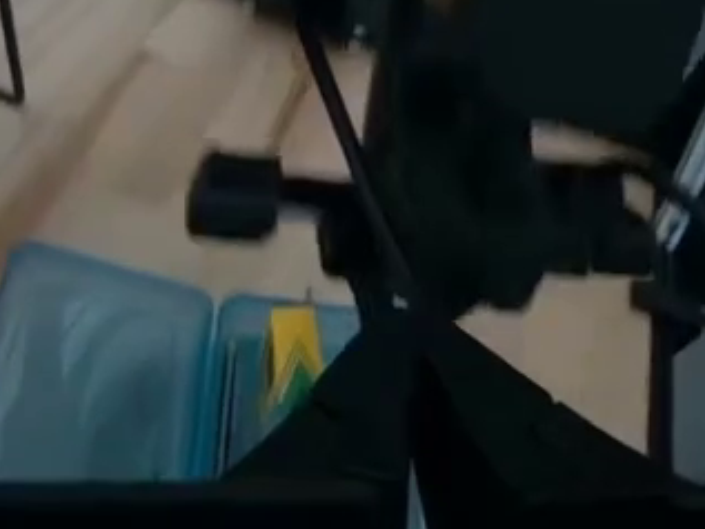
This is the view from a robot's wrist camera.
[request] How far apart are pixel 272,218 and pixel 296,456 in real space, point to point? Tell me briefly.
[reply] approx 19.7 centimetres
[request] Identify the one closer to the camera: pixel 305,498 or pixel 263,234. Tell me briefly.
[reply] Should be pixel 305,498.
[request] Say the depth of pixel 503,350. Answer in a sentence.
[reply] The camera is 52.3 centimetres from pixel 503,350.
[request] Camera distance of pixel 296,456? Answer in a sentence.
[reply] It's about 6.4 centimetres away.
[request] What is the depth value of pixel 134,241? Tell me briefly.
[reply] Approximately 50.2 centimetres.
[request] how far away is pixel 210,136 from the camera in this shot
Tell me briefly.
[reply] Around 57.4 centimetres.
